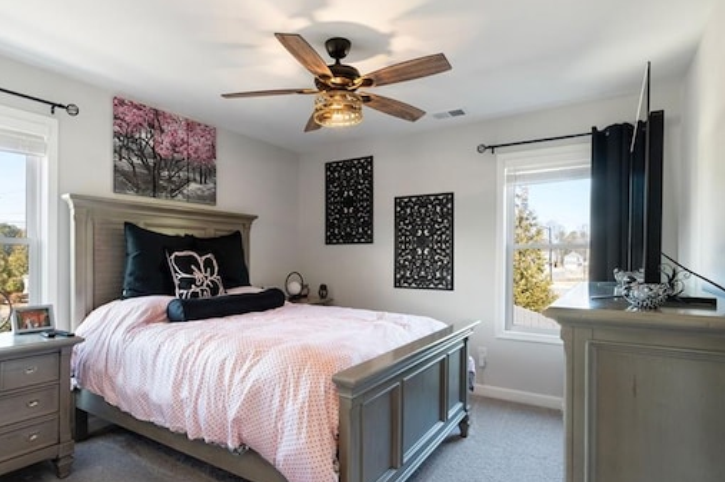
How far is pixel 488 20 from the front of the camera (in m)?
2.43

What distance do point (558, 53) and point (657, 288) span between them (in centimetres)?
191

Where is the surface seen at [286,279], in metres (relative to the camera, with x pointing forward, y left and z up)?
(4.92, 0.82, -0.42)

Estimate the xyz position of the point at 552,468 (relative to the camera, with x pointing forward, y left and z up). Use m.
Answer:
(2.69, -1.10, -1.32)

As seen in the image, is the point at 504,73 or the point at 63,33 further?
the point at 504,73

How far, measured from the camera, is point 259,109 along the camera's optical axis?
3727mm

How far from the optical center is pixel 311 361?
1.98 m

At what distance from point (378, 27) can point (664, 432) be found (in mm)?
2145

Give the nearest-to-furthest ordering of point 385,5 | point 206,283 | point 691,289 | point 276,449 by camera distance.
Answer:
point 276,449, point 385,5, point 691,289, point 206,283

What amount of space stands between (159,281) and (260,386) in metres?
1.58

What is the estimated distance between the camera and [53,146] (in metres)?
2.98

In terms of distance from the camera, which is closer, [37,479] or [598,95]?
[37,479]

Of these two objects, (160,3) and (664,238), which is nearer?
(160,3)

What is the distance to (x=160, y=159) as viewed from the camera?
3.67 m

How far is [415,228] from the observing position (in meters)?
4.38

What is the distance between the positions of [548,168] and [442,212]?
94 cm

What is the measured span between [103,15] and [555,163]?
128 inches

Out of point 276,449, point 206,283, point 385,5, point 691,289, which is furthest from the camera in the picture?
point 206,283

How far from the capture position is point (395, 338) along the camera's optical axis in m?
2.51

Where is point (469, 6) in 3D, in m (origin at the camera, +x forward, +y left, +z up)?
(2.30, -0.51, 1.13)

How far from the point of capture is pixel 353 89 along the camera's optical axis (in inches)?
98.8

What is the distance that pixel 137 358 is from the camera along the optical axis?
246cm

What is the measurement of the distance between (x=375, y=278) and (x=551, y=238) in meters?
1.64
